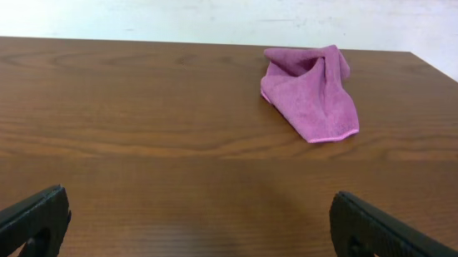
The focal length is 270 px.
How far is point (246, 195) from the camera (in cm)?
29.2
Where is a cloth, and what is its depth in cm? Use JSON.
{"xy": [302, 89], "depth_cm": 39.2}
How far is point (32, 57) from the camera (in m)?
0.513
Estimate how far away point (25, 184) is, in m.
0.288
